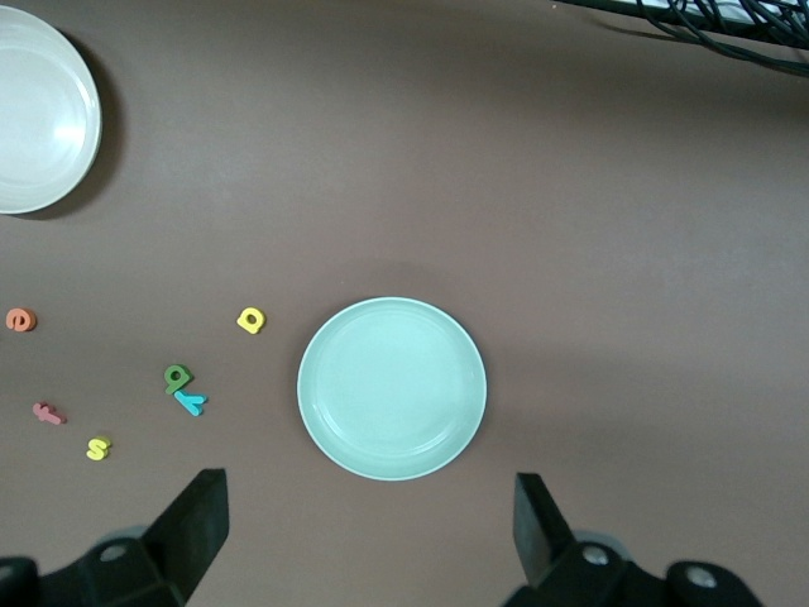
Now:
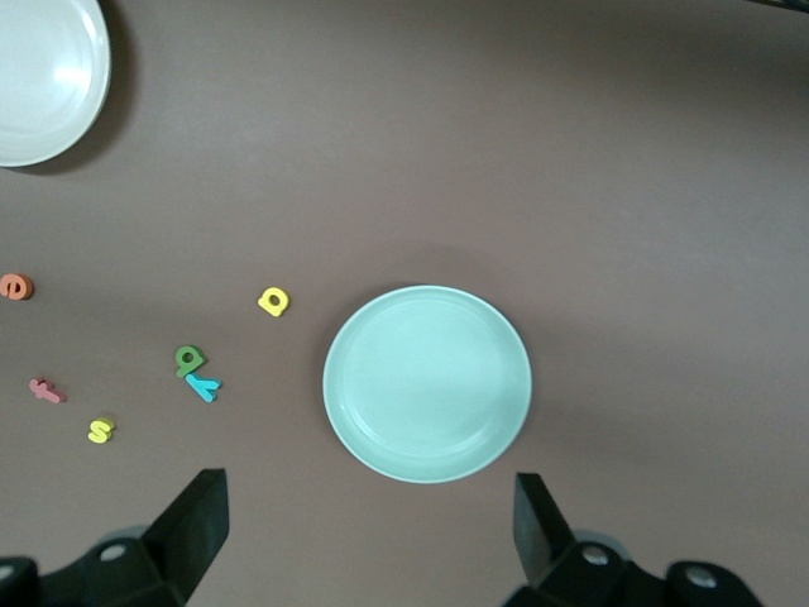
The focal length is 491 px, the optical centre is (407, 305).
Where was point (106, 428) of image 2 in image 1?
[103, 445]
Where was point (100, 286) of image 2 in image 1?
[95, 315]
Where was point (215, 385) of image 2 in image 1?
[201, 399]
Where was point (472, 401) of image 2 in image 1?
[435, 402]
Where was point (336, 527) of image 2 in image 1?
[318, 529]
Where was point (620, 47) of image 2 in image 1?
[540, 82]
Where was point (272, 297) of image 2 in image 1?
[249, 317]
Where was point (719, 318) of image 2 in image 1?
[654, 313]
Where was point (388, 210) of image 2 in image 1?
[348, 234]
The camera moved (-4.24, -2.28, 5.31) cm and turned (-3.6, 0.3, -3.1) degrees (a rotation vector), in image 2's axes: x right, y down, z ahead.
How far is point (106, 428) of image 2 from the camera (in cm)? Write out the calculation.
Match in image 1: (103, 445)
Lens distortion: small
Without the rotation = (103, 445) rotated by (3.6, -0.3, 3.1) degrees = (98, 396)
Shift in y = 396 - 428 = -32 px
Pixels from centre = 396 - 305 = 91 px
Depth = (focal length × move down - pixels from centre × move ahead) / shift = (491 × (-2.28) - 91 × 5.31) / (-32) = (-1119.48 - 483.21) / (-32) = -1602.69 / (-32) = 50.1 cm
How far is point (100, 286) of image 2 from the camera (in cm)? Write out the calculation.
Match in image 1: (95, 315)
Lens distortion: small
Without the rotation = (95, 315) rotated by (3.6, -0.3, 3.1) degrees = (92, 267)
Shift in y = 267 - 286 = -19 px
Pixels from centre = 267 - 305 = -38 px
Depth = (focal length × move down - pixels from centre × move ahead) / shift = (491 × (-2.28) - (-38) × 5.31) / (-19) = (-1119.48 - (-201.78)) / (-19) = -917.7 / (-19) = 48.3 cm
